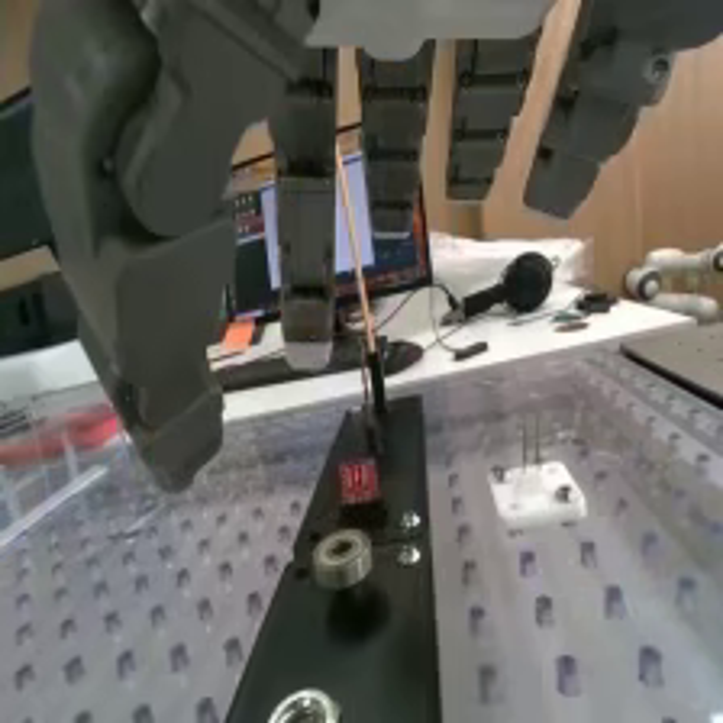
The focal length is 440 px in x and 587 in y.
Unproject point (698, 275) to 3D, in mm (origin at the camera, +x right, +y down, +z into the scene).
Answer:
(1842, -350, 2427)

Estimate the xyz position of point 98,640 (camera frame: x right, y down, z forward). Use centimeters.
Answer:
(-12.2, 9.7, 20.0)

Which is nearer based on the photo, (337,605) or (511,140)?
(337,605)

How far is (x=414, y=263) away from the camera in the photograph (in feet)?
3.302

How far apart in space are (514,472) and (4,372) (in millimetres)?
1266

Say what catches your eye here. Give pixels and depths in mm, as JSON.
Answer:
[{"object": "bearing", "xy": [343, 560], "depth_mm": 168}, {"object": "narrow black strip", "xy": [392, 637], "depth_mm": 155}]

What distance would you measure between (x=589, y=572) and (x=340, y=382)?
0.647m

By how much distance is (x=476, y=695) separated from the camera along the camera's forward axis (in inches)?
5.36

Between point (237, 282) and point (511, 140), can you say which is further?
point (511, 140)

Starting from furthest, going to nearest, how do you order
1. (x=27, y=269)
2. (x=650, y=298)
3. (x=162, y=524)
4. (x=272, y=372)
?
(x=27, y=269) → (x=650, y=298) → (x=272, y=372) → (x=162, y=524)

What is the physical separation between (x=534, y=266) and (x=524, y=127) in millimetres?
1657

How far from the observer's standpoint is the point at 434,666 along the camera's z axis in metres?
0.141

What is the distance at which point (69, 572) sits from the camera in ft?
0.853

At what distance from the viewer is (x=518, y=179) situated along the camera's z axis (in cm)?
235.3

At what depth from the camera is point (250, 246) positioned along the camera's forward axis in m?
1.108

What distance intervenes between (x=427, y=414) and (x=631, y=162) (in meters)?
2.548

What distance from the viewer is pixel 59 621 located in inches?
8.60

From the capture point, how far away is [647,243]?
2409 millimetres
